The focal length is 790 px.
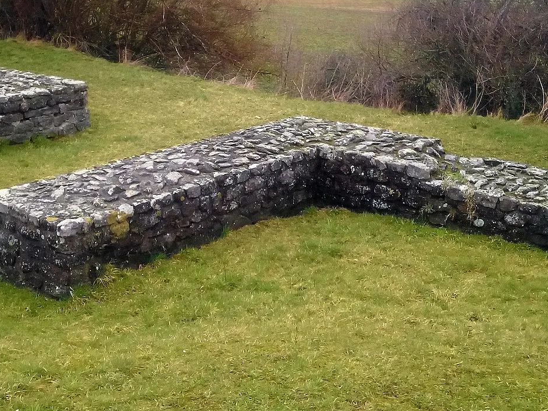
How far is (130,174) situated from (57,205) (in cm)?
82

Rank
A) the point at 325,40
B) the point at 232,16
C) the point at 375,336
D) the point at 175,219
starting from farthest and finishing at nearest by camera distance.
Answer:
the point at 325,40, the point at 232,16, the point at 175,219, the point at 375,336

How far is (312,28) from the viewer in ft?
79.6

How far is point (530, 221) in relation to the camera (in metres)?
6.35

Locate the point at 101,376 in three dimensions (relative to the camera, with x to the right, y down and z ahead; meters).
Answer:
(-0.94, 0.92, 4.34)

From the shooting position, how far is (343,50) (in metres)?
18.1

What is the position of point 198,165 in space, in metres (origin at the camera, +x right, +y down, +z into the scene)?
(-0.63, -0.33, 6.54)

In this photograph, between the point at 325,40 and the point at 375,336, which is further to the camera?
the point at 325,40

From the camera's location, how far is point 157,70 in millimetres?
15484

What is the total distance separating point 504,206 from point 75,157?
471 cm

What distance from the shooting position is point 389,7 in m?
19.5

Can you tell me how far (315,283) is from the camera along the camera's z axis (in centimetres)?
571

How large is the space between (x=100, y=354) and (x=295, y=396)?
3.96ft

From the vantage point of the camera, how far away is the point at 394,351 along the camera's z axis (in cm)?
463

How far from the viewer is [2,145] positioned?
29.7 ft

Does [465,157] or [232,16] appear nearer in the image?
[465,157]

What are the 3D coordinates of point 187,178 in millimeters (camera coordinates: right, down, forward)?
(-691, -214, 6247)

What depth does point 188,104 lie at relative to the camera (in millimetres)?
11779

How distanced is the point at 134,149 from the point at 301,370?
5.34 metres

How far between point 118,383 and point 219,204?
236 centimetres

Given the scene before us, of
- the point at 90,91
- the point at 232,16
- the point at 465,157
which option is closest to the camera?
the point at 465,157

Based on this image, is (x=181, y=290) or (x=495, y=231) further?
(x=495, y=231)

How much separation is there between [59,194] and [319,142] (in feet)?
8.88
